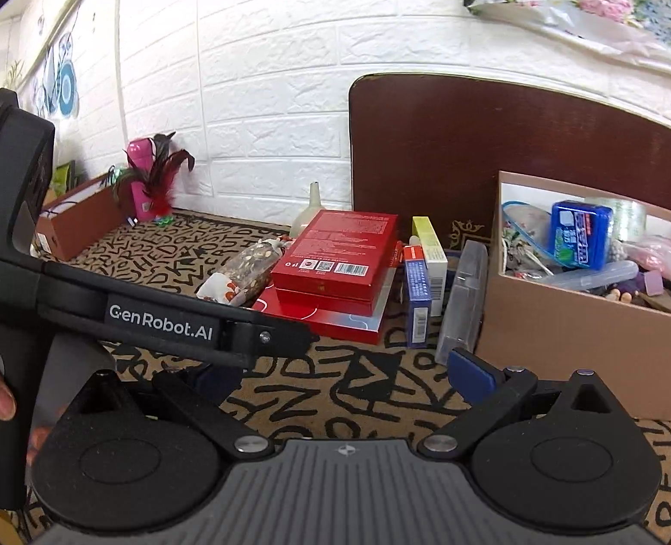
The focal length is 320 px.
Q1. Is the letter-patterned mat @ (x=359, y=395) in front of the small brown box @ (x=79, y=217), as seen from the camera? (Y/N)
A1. Y

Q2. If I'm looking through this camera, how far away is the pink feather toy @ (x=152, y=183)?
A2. About 57.0 centimeters

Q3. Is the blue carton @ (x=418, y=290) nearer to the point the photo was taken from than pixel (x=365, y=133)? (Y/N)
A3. Y

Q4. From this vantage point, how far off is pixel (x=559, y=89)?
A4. About 29.7 centimeters

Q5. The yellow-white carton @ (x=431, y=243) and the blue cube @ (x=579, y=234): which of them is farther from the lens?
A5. The yellow-white carton

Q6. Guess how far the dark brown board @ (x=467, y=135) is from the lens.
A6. About 37.3 centimeters

